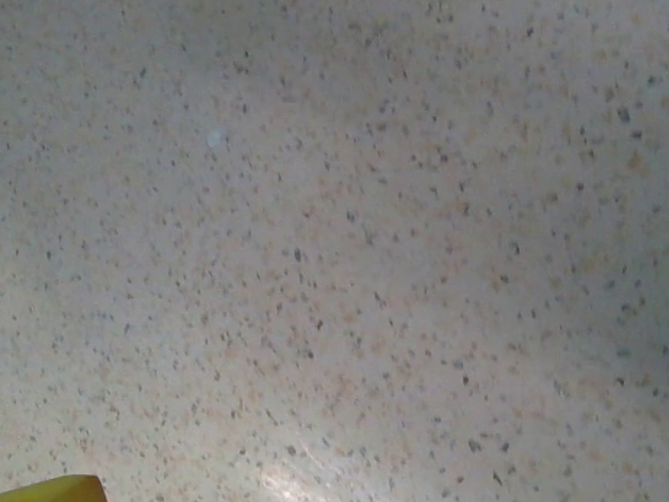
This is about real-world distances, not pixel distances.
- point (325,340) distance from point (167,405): 8.3 cm
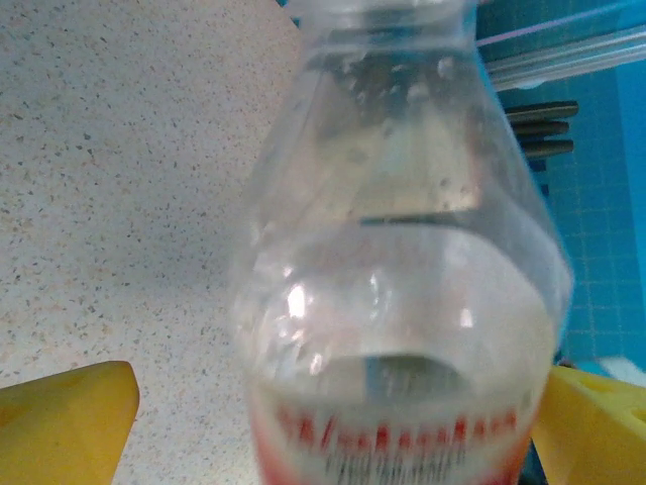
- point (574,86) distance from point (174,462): 75.4 cm
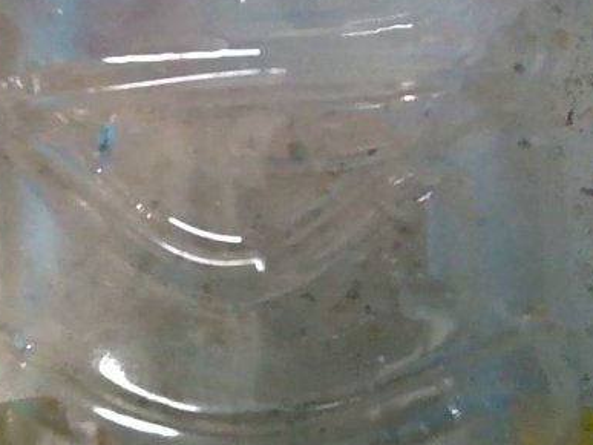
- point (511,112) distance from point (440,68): 1.5 cm
